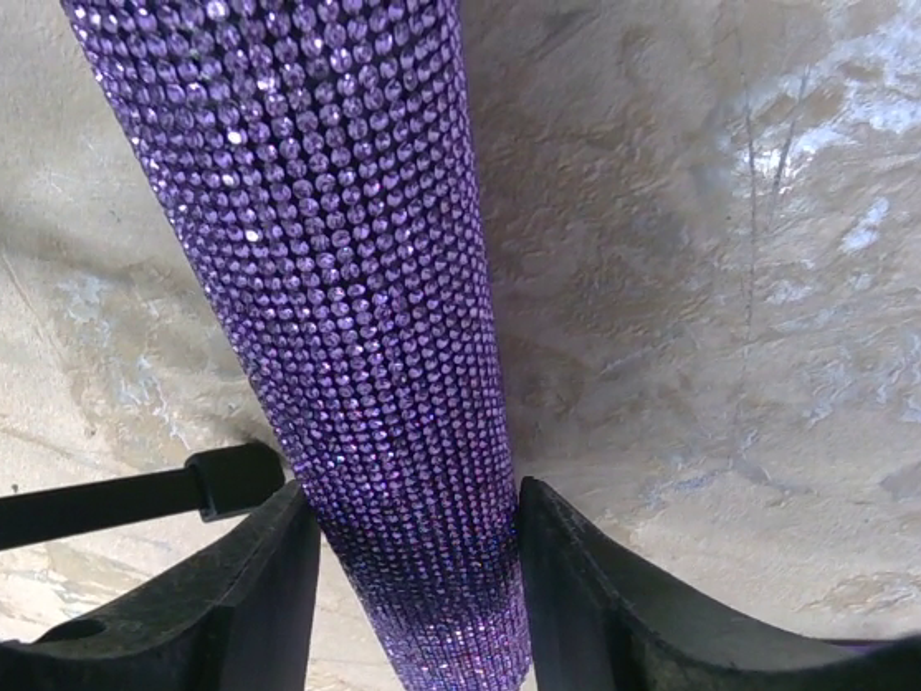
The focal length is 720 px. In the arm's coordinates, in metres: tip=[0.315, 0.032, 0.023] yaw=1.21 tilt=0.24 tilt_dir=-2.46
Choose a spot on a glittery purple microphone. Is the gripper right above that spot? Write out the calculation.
Glittery purple microphone: pixel (288, 100)
Going straight down, the gripper lands at: (417, 533)
Error right in the image: about -0.007 m
Error up in the image: about 0.093 m
Image right, in the arm's axes = (cos(yaw), sin(yaw)) = (cos(1.21), sin(1.21)) = (0.353, 0.936)
Image up, in the arm's axes = (-sin(yaw), cos(yaw)) = (-0.936, 0.353)
Move = error right * image right + error up * image up = -0.007 * (0.353, 0.936) + 0.093 * (-0.936, 0.353) = (-0.090, 0.026) m
Goal = tip + move = (0.315, 0.032) + (-0.090, 0.026) = (0.225, 0.058) m
Distance to move = sqrt((-0.090)^2 + 0.026^2) = 0.094 m
Lined up (within 0.02 m)? 0.094 >= 0.02, so no
